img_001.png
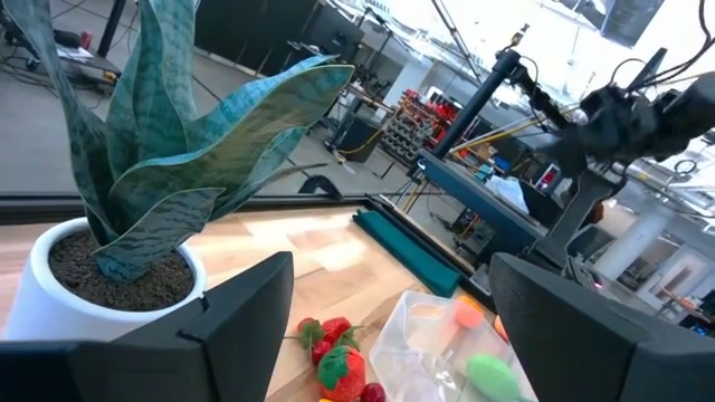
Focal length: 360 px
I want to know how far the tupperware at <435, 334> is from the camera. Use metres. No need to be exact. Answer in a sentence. The camera depth at the tupperware at <435, 334> is 0.5 metres.
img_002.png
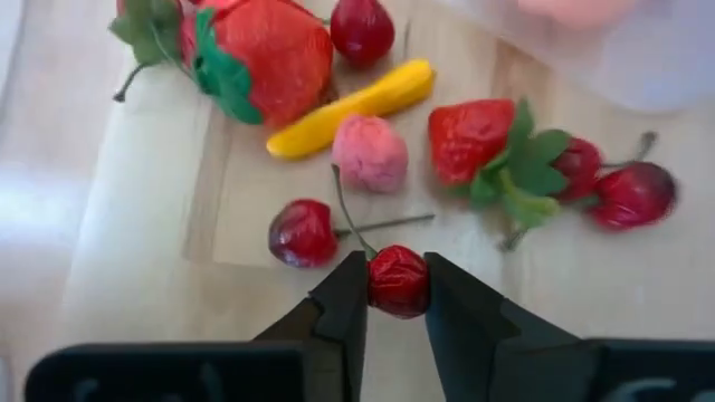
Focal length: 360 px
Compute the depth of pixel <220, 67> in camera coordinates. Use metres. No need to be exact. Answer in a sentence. The camera sees pixel <220, 67> at a depth of 0.1 metres.
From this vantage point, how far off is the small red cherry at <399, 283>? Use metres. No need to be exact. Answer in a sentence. Measured from the camera, the small red cherry at <399, 283> is 0.1 metres away.
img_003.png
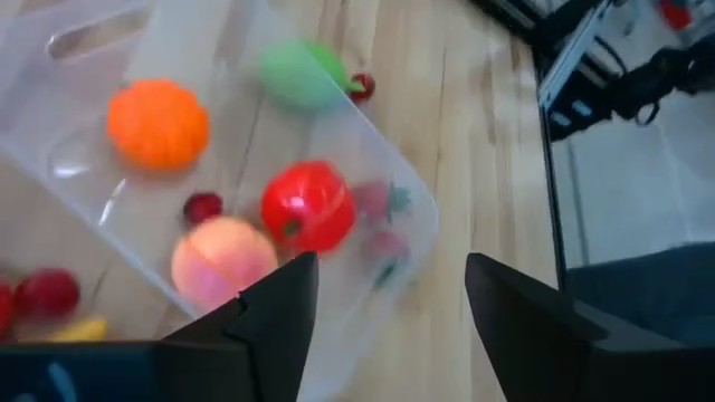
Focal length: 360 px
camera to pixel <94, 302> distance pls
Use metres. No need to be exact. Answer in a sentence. From the viewpoint of this photo, pixel <94, 302> is 0.2 metres away.
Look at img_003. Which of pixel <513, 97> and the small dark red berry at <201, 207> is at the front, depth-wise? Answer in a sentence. Out of pixel <513, 97> and the small dark red berry at <201, 207>, closest to the camera is the small dark red berry at <201, 207>.
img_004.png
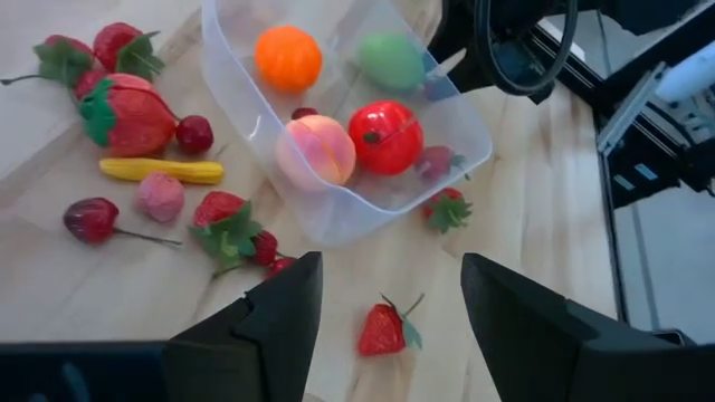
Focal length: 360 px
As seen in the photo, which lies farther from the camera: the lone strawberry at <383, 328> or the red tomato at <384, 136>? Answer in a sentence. For the lone strawberry at <383, 328> versus the red tomato at <384, 136>, the deeper object is the red tomato.
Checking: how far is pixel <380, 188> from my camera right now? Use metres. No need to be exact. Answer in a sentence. The depth of pixel <380, 188> is 0.3 metres.
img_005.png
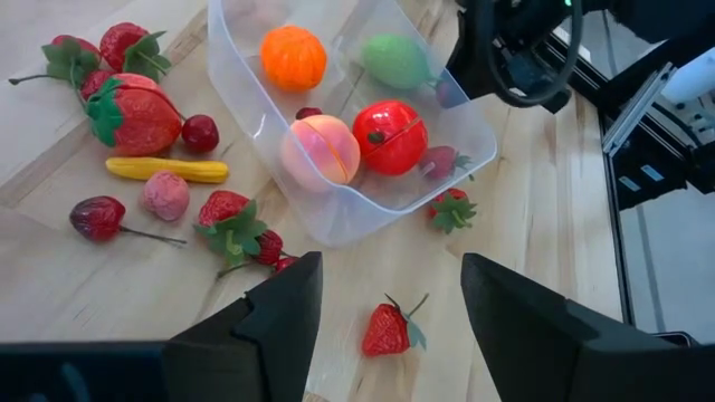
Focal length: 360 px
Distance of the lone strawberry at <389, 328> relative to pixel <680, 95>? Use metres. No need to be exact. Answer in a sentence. The real-world distance between pixel <680, 95> and the lone strawberry at <389, 328> is approximately 5.2 metres.
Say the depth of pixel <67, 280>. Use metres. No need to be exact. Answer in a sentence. The camera sees pixel <67, 280> at a depth of 0.2 metres.
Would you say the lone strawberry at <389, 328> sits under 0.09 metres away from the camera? No
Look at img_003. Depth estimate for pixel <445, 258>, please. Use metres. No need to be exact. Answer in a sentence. The camera depth at pixel <445, 258> is 0.3 metres.
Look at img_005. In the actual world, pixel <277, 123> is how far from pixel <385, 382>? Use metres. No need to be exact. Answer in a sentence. The distance from pixel <277, 123> to pixel <385, 382> is 0.2 metres.
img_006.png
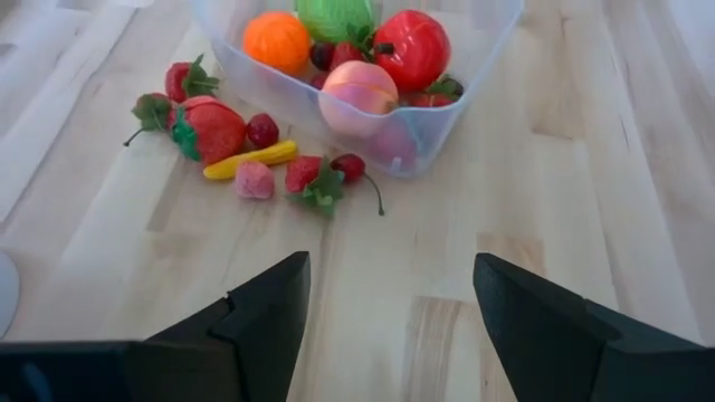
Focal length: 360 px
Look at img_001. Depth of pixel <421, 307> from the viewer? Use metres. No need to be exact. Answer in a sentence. Pixel <421, 307> lies at roughly 0.5 metres from the camera.
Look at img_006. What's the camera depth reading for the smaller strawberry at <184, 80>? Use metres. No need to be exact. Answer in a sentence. The z-distance from the camera to the smaller strawberry at <184, 80> is 0.3 metres.
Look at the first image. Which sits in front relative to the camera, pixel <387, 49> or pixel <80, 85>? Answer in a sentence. Comparing pixel <387, 49> and pixel <80, 85>, the smaller distance from the camera belongs to pixel <80, 85>.
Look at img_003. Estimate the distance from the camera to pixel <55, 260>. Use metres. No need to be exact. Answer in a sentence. From the look of it, pixel <55, 260> is 0.2 metres from the camera.
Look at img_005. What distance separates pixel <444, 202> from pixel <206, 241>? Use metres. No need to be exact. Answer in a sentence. The Euclidean distance from pixel <444, 202> to pixel <206, 241> measures 0.2 metres.
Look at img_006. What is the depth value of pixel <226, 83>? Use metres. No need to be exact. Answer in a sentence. The camera depth at pixel <226, 83> is 0.3 metres.
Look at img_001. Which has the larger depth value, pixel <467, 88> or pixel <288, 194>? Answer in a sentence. Depth comparison of pixel <467, 88> and pixel <288, 194>: the farther is pixel <467, 88>.
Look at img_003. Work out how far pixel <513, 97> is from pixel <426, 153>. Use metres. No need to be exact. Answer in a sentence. distance from pixel <513, 97> to pixel <426, 153> is roughly 0.2 metres
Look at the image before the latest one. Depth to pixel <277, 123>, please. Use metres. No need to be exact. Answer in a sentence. Seen from the camera, pixel <277, 123> lies at a depth of 0.2 metres.
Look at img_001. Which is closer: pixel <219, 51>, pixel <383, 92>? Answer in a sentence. From the camera's viewpoint, the closer of pixel <219, 51> and pixel <383, 92> is pixel <219, 51>.
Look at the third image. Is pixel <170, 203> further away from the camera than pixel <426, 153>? No
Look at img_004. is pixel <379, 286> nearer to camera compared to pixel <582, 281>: Yes
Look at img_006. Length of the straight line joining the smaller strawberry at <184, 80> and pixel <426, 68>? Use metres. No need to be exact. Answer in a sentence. In the real scene, the smaller strawberry at <184, 80> and pixel <426, 68> are separated by 0.2 metres, point to point.
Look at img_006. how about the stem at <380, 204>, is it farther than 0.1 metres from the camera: Yes
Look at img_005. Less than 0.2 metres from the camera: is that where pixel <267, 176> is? No
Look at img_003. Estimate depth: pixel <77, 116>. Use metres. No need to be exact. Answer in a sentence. The camera is separated from pixel <77, 116> by 0.2 metres.
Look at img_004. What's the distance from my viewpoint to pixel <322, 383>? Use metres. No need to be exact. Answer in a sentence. The distance from the camera to pixel <322, 383> is 0.2 metres.
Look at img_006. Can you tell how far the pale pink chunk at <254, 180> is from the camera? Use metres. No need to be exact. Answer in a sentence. The depth of the pale pink chunk at <254, 180> is 0.2 metres.
